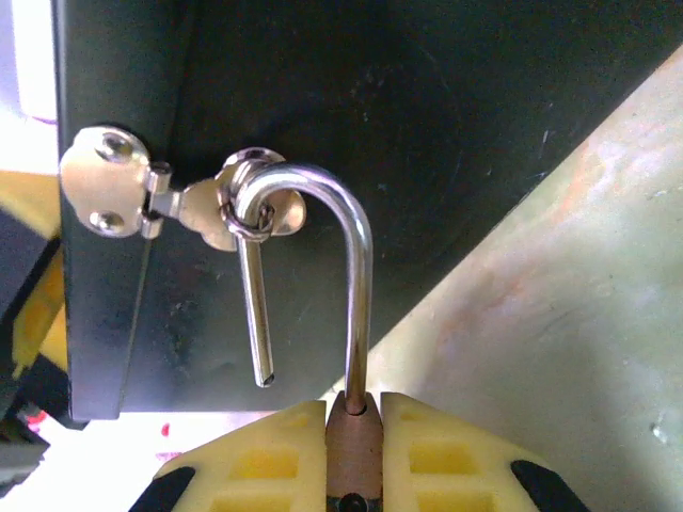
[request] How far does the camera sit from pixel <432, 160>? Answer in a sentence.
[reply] Seen from the camera, pixel <432, 160> lies at a depth of 0.077 metres.
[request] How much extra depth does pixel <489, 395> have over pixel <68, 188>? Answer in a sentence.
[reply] The additional distance from the camera to pixel <489, 395>, beyond pixel <68, 188>, is 0.024 metres.
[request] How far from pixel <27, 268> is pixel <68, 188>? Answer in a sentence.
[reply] In the real scene, pixel <68, 188> and pixel <27, 268> are separated by 0.057 metres, point to point.
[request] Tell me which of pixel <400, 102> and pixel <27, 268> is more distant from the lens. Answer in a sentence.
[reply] Of the pair pixel <400, 102> and pixel <27, 268>, the one farther out is pixel <27, 268>.
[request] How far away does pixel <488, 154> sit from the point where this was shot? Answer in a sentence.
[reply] The photo places pixel <488, 154> at a depth of 0.078 metres.
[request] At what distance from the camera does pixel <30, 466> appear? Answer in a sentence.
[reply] The photo places pixel <30, 466> at a depth of 0.147 metres.
